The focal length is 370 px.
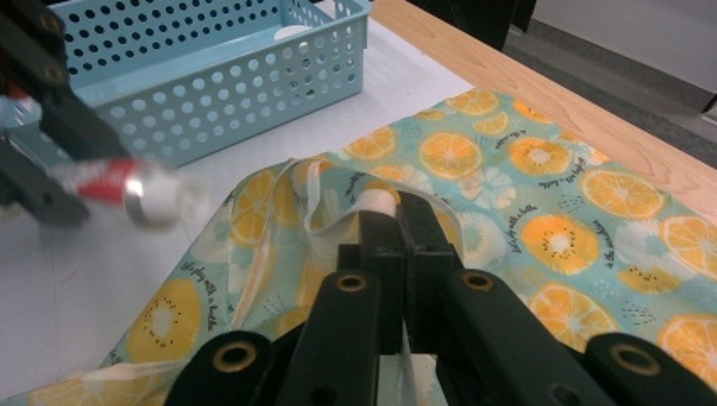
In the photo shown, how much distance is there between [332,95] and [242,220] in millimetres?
176

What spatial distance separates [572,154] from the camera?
29.0cm

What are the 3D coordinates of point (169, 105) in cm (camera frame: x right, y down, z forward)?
(-14.2, -7.3, 27.6)

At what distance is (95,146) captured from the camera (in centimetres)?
14.1

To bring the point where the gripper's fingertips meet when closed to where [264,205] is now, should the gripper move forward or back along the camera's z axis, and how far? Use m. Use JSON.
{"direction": "forward", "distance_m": 0.112}

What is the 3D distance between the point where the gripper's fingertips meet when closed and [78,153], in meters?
0.128

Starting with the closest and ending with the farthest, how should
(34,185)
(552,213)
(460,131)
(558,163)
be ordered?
(34,185) < (552,213) < (558,163) < (460,131)

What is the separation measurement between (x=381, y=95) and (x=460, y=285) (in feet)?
1.064

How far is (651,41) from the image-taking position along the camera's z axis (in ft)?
4.245

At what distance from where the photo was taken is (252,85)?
0.301 meters

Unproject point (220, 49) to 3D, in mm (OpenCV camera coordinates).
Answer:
(-168, -187, 449)

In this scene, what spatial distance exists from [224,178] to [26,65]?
0.575 ft

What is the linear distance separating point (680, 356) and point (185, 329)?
27.1cm

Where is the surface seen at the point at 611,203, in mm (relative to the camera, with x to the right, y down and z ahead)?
(178, 1, 256)

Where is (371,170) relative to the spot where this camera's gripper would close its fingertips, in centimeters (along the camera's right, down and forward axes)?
(0.2, -3.3, 18.8)

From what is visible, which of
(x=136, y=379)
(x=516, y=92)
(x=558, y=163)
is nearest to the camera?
(x=136, y=379)

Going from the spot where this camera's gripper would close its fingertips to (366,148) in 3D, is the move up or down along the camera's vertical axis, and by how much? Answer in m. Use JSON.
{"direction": "up", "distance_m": 0.053}

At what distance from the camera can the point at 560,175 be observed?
0.911 feet

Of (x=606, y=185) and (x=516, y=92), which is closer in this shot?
(x=606, y=185)

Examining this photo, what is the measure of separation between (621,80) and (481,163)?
1.500m

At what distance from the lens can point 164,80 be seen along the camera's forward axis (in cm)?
26.3

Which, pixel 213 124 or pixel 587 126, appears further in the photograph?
pixel 587 126

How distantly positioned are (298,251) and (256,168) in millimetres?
141

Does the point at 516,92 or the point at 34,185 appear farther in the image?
the point at 516,92

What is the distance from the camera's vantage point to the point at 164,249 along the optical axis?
26.8 cm

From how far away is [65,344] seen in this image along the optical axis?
0.744 ft

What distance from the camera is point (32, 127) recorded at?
0.775 ft
